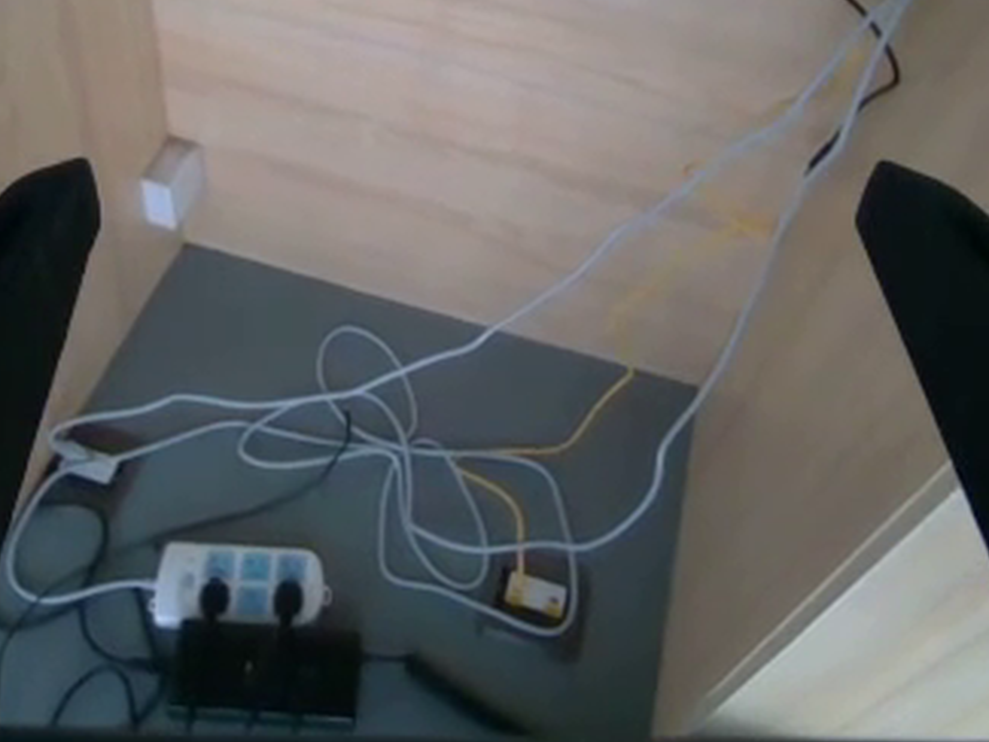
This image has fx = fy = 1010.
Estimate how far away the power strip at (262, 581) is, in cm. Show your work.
Actual size ≈ 17.7 cm
Edges: (151, 591), (324, 576)
Size in pixels = √((324 − 151)² + (591 − 576)²) = 174 px
Depth = focal length × actual size ÷ size in pixels = 1010 × 17.7 ÷ 174 = 102.7 cm
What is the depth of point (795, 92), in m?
0.914
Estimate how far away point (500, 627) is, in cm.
106.3
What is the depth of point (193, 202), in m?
1.260
